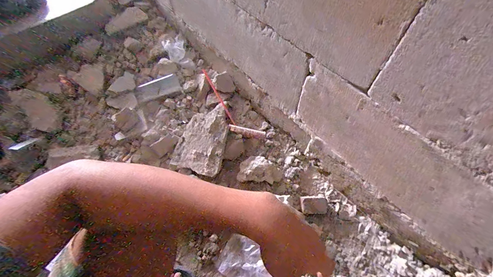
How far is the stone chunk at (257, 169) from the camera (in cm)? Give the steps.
Endpoints: (239, 168), (282, 171)
Real size ≈ 12.7 cm
Size in pixels = √((282 − 239)² + (171 − 168)²) = 43 px
Focal length ≈ 240 px
Distance from the camera = focal length × real size ÷ size in pixels = 240 × 12.7 ÷ 43 = 70.9 cm
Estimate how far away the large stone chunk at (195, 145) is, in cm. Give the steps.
Endpoints: (220, 104), (197, 174)
Real size ≈ 22.9 cm
Size in pixels = √((220 − 197)² + (174 − 104)²) = 74 px
Distance from the camera = focal length × real size ÷ size in pixels = 240 × 22.9 ÷ 74 = 74.3 cm
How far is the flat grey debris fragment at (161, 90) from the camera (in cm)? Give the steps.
Endpoints: (136, 98), (179, 82)
Real size ≈ 16.8 cm
Size in pixels = √((179 − 136)² + (98 − 82)²) = 46 px
Distance from the camera = focal length × real size ÷ size in pixels = 240 × 16.8 ÷ 46 = 87.7 cm
